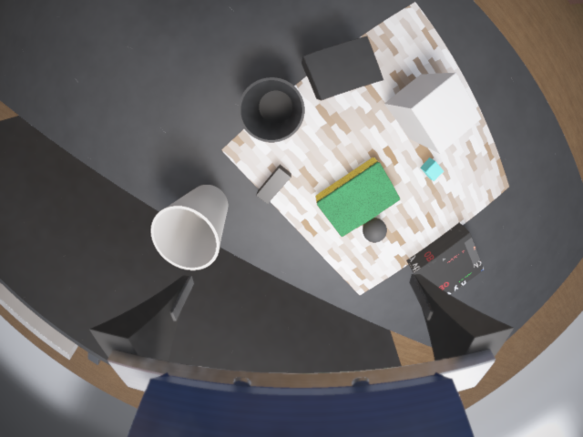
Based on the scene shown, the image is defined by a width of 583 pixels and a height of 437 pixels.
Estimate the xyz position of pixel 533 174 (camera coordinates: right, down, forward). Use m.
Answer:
(0.477, -0.087, 0.375)

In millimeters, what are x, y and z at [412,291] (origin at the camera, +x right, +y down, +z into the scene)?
(245, 149, 496)

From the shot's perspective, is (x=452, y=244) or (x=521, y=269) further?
(x=521, y=269)

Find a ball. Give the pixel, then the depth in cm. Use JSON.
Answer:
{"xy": [374, 230], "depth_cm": 38.9}

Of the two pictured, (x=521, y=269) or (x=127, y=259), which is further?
(x=127, y=259)

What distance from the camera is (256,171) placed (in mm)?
389

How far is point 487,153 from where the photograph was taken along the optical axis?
1.193 feet

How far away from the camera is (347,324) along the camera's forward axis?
3.335ft

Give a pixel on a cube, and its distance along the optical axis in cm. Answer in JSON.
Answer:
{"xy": [432, 169], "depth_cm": 35.8}

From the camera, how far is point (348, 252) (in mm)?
451

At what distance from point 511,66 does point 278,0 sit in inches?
15.27

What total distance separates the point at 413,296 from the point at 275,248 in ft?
0.997

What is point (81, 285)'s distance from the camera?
492 millimetres

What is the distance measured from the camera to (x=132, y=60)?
1.007ft

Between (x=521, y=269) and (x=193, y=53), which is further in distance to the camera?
(x=521, y=269)

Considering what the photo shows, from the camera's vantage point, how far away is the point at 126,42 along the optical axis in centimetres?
29.2

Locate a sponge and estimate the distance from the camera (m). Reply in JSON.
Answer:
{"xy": [357, 197], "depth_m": 0.371}

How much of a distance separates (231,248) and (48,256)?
1.651ft

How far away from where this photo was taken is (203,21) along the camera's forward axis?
0.946ft

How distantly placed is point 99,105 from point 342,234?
0.446 metres

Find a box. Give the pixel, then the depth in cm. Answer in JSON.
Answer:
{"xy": [342, 68], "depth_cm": 25.6}

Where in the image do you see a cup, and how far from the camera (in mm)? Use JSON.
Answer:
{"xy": [271, 110], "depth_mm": 345}

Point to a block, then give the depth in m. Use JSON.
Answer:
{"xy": [273, 184], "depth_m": 0.375}
